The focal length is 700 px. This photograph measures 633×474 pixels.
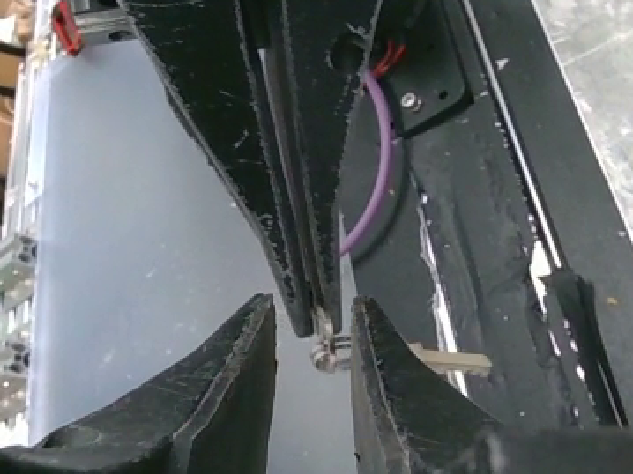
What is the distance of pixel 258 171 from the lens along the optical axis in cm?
14.6

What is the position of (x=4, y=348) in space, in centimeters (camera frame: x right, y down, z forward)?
(-29.8, 10.6, 67.1)

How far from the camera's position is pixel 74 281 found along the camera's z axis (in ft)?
2.167

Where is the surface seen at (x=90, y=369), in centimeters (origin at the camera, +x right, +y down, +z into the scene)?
(-19.3, 11.3, 60.0)

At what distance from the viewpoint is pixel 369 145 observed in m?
0.458

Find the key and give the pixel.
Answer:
(452, 363)

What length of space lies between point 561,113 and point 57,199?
1.780 ft

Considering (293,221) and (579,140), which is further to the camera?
(579,140)

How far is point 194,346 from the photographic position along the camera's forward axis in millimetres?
518

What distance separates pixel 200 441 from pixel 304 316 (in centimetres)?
9.3

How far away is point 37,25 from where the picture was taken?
91.7 cm

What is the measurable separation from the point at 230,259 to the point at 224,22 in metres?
0.408

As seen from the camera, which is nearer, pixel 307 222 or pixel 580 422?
pixel 307 222

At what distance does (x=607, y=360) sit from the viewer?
327 mm

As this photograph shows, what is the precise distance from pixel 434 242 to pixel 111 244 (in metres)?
0.345

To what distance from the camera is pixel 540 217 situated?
0.371m

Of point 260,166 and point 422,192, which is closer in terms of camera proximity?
point 260,166

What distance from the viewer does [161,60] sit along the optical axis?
0.405 feet
